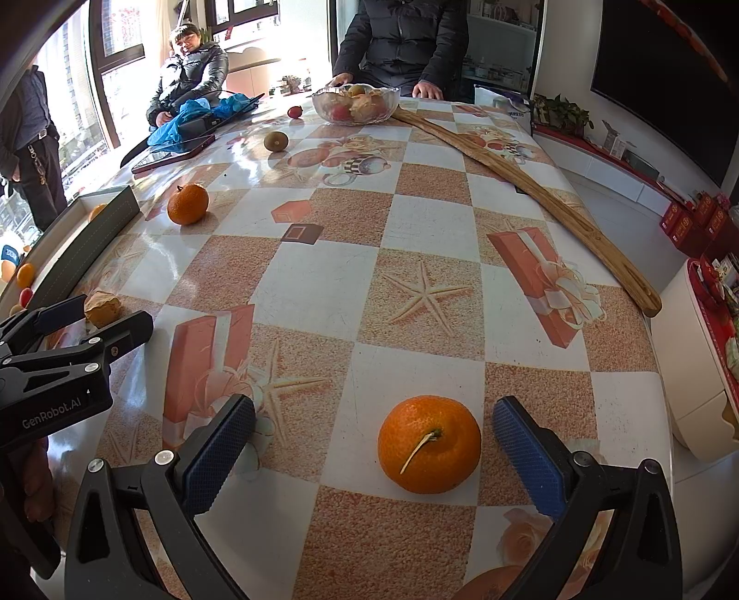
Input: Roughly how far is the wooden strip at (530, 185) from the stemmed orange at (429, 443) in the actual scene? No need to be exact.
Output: 24 centimeters.
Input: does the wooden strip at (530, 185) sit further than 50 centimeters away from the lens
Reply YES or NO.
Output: NO.
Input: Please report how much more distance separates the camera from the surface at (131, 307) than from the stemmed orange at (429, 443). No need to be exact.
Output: 6 centimeters.
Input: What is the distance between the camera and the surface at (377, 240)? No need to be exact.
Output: 17 centimeters.
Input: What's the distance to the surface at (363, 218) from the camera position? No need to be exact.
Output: 19 centimeters.
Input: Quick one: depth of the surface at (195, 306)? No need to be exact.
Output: 14 centimeters.
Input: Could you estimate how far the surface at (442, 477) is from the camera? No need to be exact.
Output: 8 centimeters.
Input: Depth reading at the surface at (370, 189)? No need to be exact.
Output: 21 centimeters.
